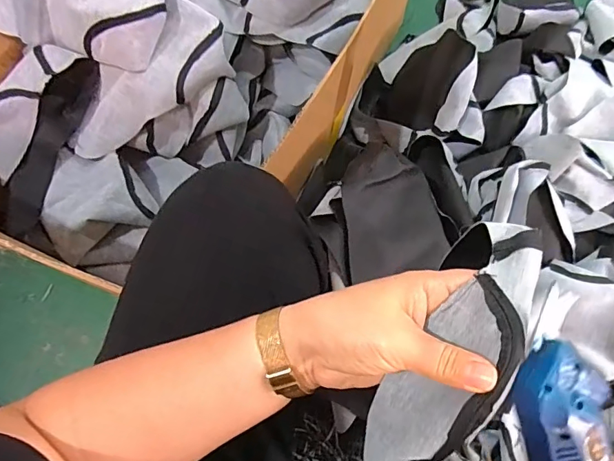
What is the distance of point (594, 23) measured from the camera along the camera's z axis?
92.0cm

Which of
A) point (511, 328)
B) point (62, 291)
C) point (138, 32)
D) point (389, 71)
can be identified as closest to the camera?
point (511, 328)

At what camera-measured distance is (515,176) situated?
0.571 meters

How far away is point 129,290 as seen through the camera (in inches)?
15.91

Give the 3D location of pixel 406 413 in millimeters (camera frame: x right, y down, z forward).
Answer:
(64, 116, 280)

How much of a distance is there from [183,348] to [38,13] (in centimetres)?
59.5

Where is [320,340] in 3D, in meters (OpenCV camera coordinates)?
(0.009, 0.064, 0.264)

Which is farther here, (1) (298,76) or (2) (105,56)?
(1) (298,76)

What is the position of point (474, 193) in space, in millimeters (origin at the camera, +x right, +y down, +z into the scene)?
(242, -52, 643)

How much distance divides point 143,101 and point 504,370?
596 millimetres

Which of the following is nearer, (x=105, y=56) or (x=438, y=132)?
(x=105, y=56)

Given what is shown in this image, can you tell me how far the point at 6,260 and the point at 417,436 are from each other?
0.800 metres

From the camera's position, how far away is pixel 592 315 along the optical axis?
646 mm

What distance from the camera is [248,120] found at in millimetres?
745

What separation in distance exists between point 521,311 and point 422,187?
0.402 m

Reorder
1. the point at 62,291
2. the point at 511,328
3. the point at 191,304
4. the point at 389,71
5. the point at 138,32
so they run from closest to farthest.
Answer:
the point at 511,328, the point at 191,304, the point at 138,32, the point at 62,291, the point at 389,71

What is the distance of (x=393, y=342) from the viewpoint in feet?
0.810

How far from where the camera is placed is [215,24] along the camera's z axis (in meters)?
0.650

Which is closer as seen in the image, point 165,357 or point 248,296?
point 165,357

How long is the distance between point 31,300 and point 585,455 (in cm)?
83.7

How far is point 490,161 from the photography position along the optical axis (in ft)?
2.322

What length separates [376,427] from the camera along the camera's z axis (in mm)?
297

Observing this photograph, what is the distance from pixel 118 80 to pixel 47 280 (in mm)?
368
